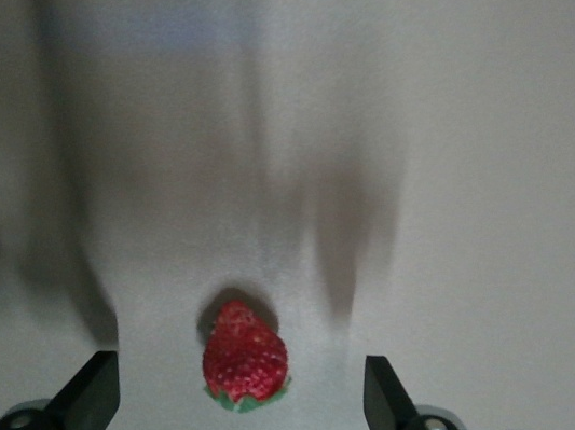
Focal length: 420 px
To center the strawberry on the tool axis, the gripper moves 0.3 centimeters right and 2.1 centimeters up.
